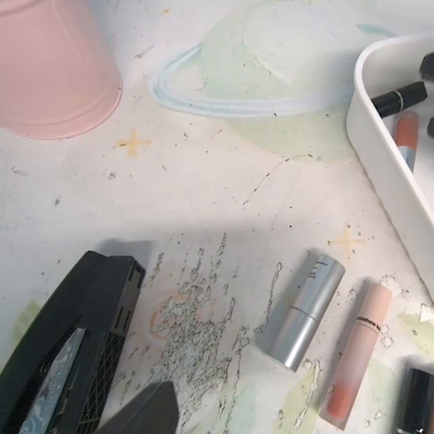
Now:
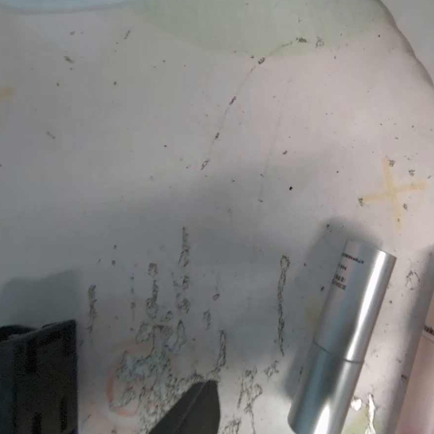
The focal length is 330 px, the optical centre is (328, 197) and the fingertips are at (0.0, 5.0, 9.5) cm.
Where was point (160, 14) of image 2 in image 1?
[239, 126]
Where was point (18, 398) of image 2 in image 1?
[122, 291]
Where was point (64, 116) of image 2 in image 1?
[174, 160]
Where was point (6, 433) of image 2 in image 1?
[110, 307]
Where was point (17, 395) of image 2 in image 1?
[122, 289]
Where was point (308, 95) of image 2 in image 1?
[308, 182]
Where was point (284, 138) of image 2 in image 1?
[291, 200]
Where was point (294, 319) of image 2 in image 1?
[279, 301]
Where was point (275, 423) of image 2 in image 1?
[254, 365]
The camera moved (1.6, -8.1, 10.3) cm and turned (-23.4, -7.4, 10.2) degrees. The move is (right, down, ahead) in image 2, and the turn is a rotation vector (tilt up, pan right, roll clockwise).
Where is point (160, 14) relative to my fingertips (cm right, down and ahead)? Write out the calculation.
Same point in image 1: (239, 126)
Lens distortion: small
With the camera's turn undone = (239, 126) rotated by (23.4, 7.4, -10.2) degrees = (246, -15)
Shift in x = 246 - 160 = 86 px
Pixels from centre = 246 - 328 = -82 px
Depth = (focal length · move right - pixels from centre · move ahead) / shift = (330 · 1.6 - (-82) · 10.3) / 86 = (528 - (-844.6)) / 86 = 1372.6 / 86 = 16.0 cm
Right of the camera ≈ -8.2 cm
Down from the camera ≈ -8.4 cm
From the fingertips = (right, down, depth) - fingertips = (-8.2, -8.4, 16.0) - (0.0, 5.0, 9.5) = (-8.2, -13.4, 6.5) cm
Between the fingers? no
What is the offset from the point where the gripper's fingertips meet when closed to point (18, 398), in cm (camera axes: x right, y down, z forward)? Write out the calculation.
Same point in image 1: (122, 291)
Lens distortion: small
With the camera's turn undone = (122, 291) rotated by (23.4, 7.4, -10.2) degrees = (191, 180)
Shift in y = 180 - 398 = -218 px
Pixels from centre = 180 - 197 = -17 px
Depth = (focal length · move down - pixels from centre · move ahead) / shift = (330 · (-8.1) - (-17) · 10.3) / (-218) = (-2673 - (-175.1)) / (-218) = -2497.9 / (-218) = 11.5 cm
Right of the camera ≈ -10.8 cm
Down from the camera ≈ 6.5 cm
From the fingertips = (right, down, depth) - fingertips = (-10.8, 6.5, 11.5) - (0.0, 5.0, 9.5) = (-10.8, 1.5, 2.0) cm
Between the fingers? no
